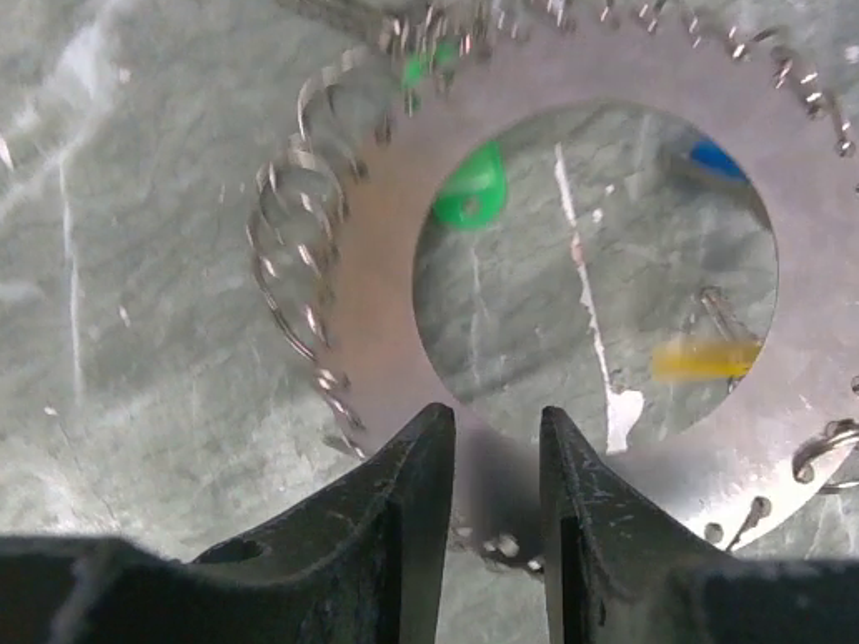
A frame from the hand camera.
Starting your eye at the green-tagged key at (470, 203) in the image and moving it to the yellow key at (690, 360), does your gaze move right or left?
right
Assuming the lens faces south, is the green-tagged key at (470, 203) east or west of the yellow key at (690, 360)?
east
